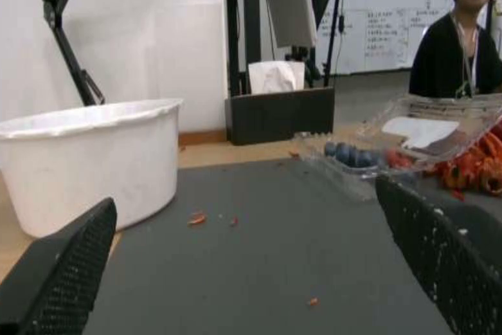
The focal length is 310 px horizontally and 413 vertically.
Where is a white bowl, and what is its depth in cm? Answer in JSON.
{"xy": [96, 161], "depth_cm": 29.2}
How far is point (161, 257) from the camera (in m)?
0.27
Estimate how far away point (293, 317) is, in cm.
19.3
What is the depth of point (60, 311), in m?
0.08
